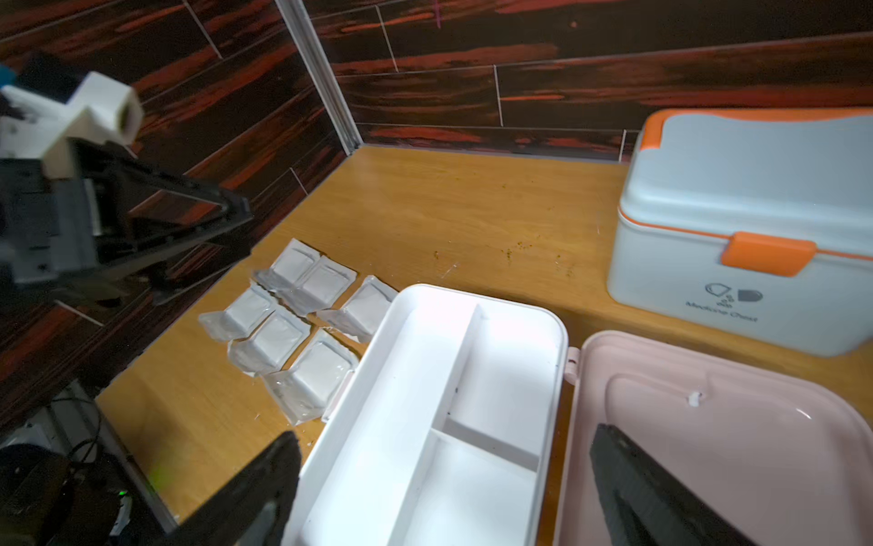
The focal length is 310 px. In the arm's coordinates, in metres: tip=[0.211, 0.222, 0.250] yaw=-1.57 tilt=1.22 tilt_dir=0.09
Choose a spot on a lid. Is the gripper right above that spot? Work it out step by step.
Lid: pixel (759, 171)
Spot straight below the gripper: (495, 510)
Error right in the picture ≈ 0.241 m
Error up in the picture ≈ 0.198 m
Picture right, in the arm's axes = (cos(yaw), sin(yaw)) = (cos(-1.57), sin(-1.57)) = (0.001, -1.000)
Picture up, in the arm's axes = (-sin(yaw), cos(yaw)) = (1.000, 0.001)
Move = error right * picture right + error up * picture up = 0.241 * (0.001, -1.000) + 0.198 * (1.000, 0.001) = (0.198, -0.241) m
Target = tip + move = (0.211, 0.222) + (0.198, -0.241) = (0.409, -0.019) m
Distance to move = sqrt(0.198^2 + (-0.241)^2) = 0.312 m
Lined up (within 0.02 m)? 0.312 >= 0.02, so no
